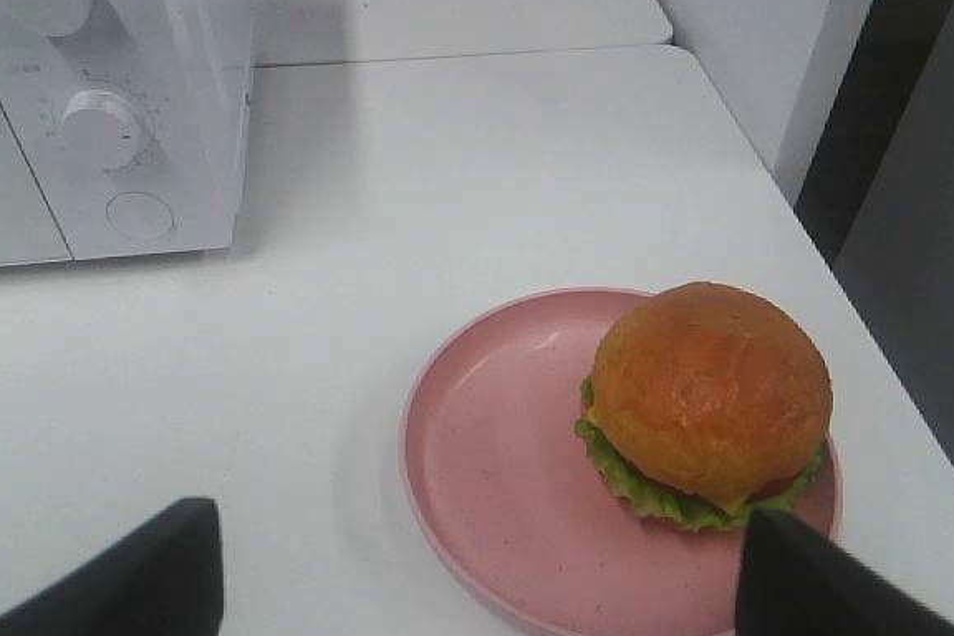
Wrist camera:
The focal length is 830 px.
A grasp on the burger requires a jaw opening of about 0.103 metres.
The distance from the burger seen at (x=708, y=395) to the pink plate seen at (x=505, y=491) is 0.114 metres.
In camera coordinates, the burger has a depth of 0.314 metres.
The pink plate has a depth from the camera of 0.385 metres.
